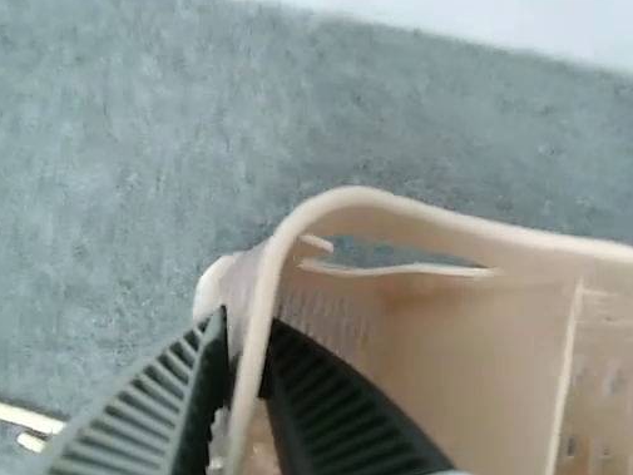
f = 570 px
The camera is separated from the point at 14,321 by 241 millimeters.
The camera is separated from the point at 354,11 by 309 millimeters.
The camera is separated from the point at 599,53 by 332 millimeters.
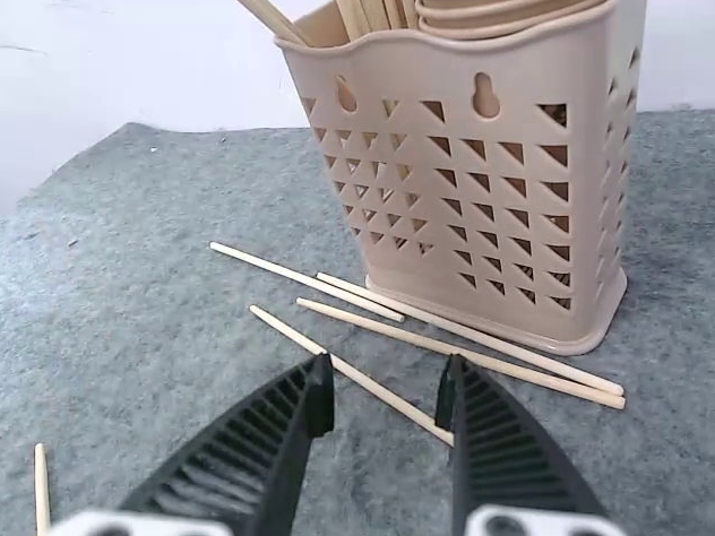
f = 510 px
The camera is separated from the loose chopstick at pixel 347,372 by 268 millimeters.
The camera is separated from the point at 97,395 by 320 millimeters.
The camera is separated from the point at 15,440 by 315 millimeters.
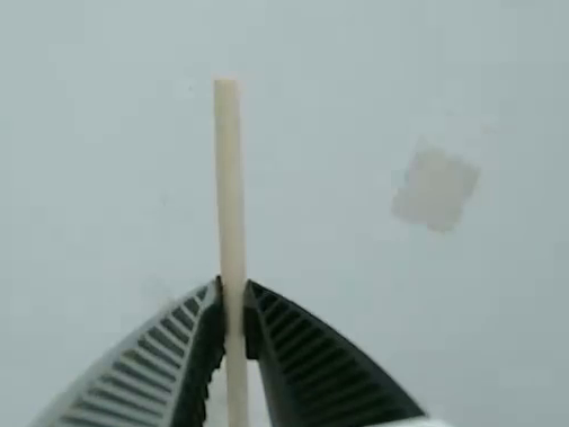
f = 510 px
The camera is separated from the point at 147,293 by 314 millimeters.
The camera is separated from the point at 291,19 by 281 millimeters.
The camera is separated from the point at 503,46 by 299 millimeters.
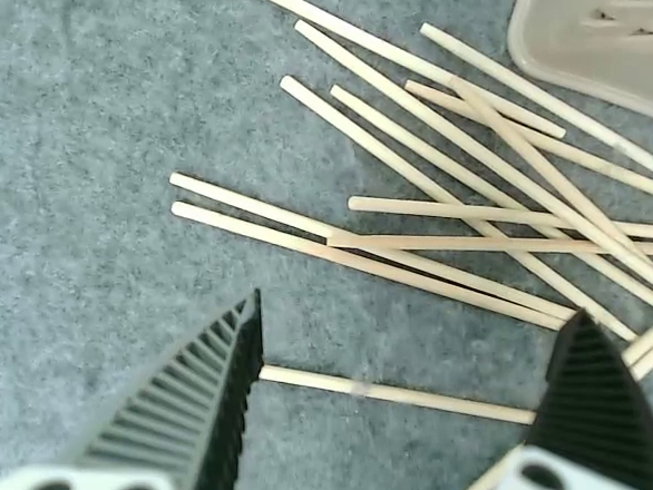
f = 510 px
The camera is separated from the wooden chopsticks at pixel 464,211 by 199 millimeters.
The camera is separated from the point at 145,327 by 196 millimeters.
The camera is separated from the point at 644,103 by 200 millimeters.
